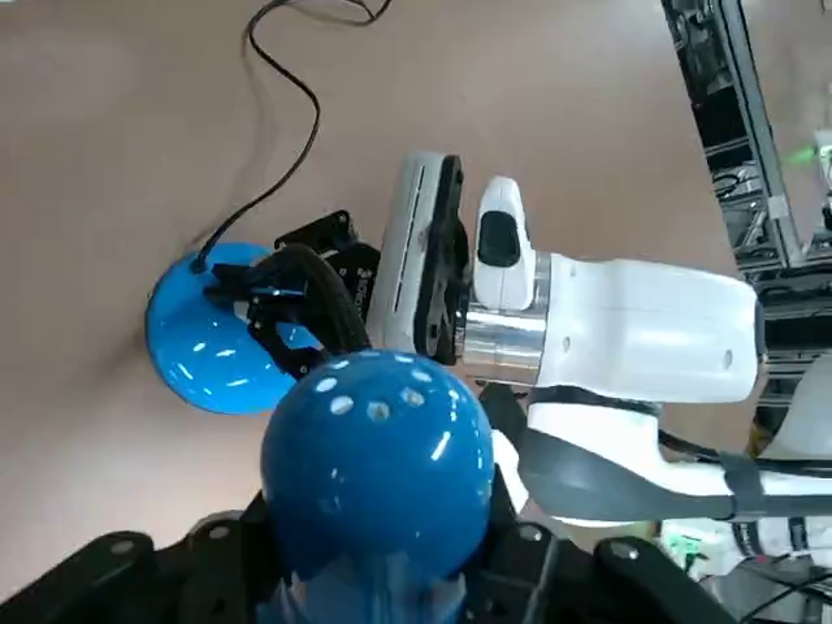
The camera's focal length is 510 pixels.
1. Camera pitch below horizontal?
~49°.
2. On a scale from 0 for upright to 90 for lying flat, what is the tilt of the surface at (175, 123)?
~90°.
